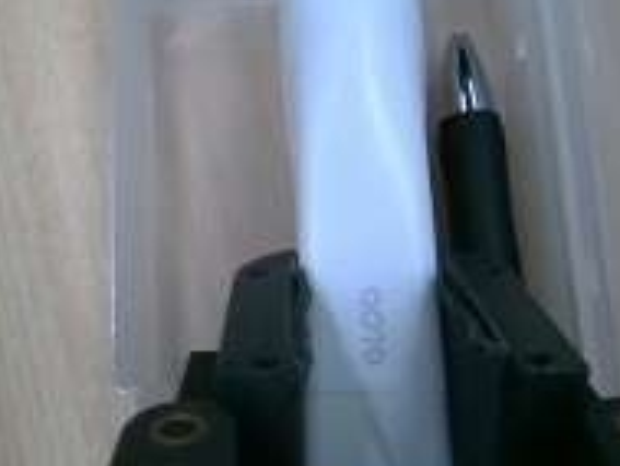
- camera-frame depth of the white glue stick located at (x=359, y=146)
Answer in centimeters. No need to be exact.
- Roughly 10 cm.
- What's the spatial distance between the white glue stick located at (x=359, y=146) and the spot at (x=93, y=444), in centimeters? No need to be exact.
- roughly 7 cm
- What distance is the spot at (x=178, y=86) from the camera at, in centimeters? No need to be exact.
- About 14 cm.
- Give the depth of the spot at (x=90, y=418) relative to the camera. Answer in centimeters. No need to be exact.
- Close to 13 cm.
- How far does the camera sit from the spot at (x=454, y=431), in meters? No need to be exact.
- It's 0.09 m away.
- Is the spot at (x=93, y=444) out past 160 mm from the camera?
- No
